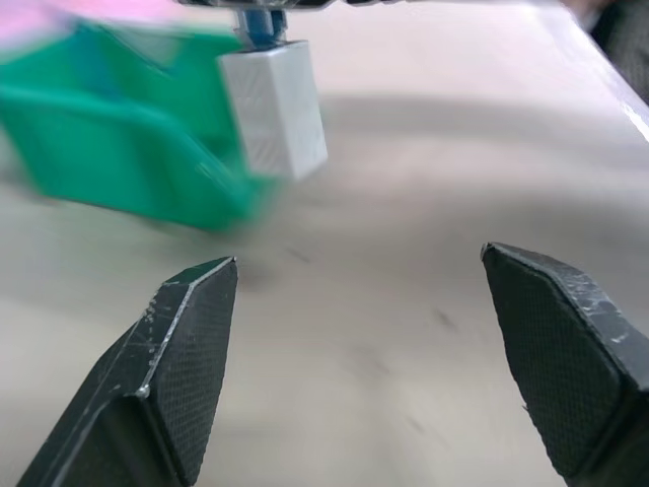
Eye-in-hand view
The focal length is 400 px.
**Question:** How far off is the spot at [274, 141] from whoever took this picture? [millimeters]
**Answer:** 176

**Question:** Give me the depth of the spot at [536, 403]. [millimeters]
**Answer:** 76

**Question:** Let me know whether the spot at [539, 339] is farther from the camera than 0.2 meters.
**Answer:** no

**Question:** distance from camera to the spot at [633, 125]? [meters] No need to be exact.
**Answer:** 0.34

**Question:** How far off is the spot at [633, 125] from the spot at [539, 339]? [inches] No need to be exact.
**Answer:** 14

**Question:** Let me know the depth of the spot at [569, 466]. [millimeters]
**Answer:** 67

